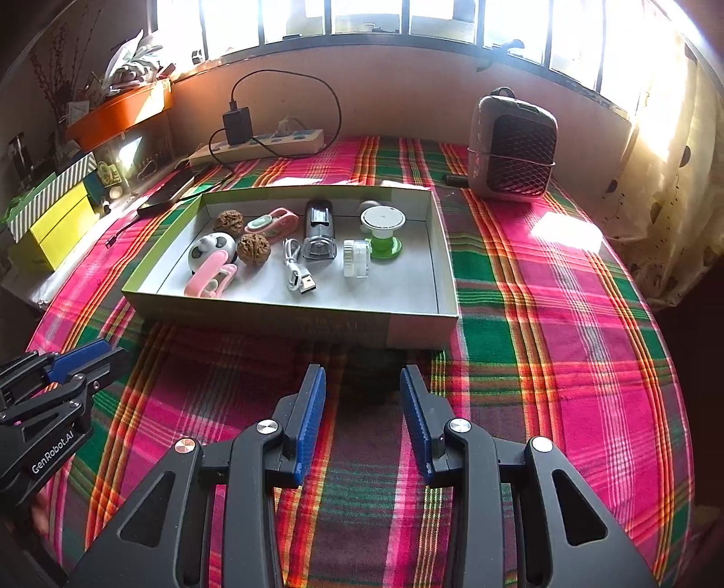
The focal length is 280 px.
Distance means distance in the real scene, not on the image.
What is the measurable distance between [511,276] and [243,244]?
0.733ft

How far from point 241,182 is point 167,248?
0.176m

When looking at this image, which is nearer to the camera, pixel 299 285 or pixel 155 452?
pixel 155 452

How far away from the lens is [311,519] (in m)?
0.105

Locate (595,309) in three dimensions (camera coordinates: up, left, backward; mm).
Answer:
(-5, -215, -188)

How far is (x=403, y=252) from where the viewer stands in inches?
8.97

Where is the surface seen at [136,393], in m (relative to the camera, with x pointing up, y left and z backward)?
(-0.064, 0.159, -0.143)

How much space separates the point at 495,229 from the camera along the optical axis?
0.845 ft

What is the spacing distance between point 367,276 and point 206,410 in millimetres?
147

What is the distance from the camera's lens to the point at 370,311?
0.469 ft

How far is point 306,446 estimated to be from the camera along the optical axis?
75 millimetres

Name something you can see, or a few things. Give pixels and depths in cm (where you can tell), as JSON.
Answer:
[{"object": "pink clip", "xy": [209, 275], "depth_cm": 18.0}, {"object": "green-and-white cap", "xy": [382, 226], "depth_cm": 19.9}, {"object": "white cable", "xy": [297, 269]}, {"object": "shallow white box", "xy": [288, 321], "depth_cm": 15.6}, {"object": "small heater", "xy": [511, 145], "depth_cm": 23.9}, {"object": "round white panda gadget", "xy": [212, 248], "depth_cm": 20.8}]

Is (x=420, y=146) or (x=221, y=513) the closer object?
(x=221, y=513)

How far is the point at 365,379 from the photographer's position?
15.7cm

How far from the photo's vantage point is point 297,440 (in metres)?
0.072

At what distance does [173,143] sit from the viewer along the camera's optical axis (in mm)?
467

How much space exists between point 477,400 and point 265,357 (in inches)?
5.19

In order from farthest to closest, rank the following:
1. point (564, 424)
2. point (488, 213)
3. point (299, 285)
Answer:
1. point (488, 213)
2. point (299, 285)
3. point (564, 424)
